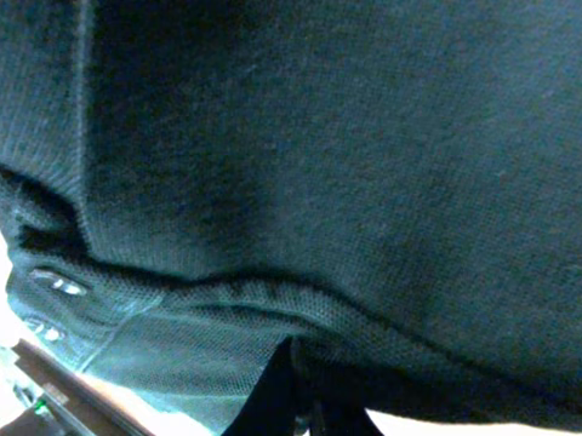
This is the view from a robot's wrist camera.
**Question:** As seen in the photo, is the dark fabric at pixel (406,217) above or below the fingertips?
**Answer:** Above.

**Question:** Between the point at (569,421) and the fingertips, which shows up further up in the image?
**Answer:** The fingertips.

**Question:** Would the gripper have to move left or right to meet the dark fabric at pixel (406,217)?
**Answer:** Right.

